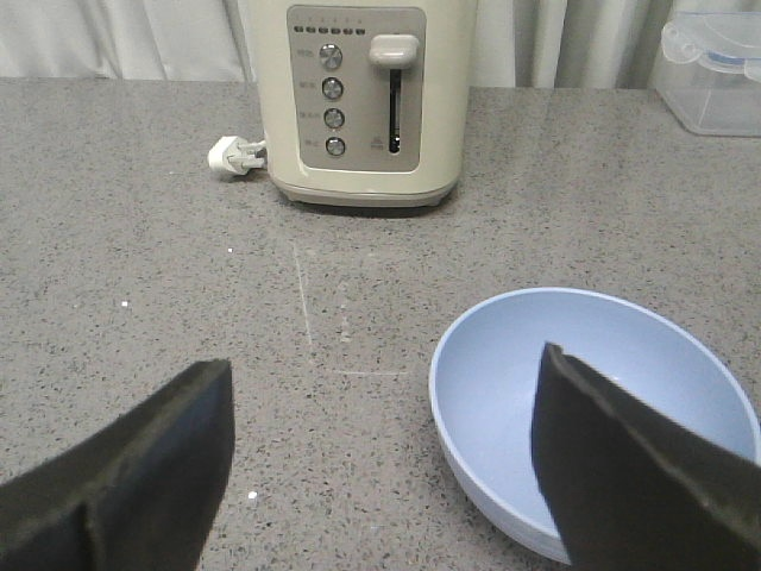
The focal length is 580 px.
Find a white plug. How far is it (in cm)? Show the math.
Pixel: (233, 155)
Endpoints: (237, 137), (237, 174)
Span in the image = 174 − 137 = 37 px
Real span ≈ 3.0 cm
Distance from the camera = focal length × real span / span in the image = 580 × 3.0 / 37 = 47.0 cm
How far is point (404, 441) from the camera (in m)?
0.296
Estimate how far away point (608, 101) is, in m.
0.603
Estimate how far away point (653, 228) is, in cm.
43.5
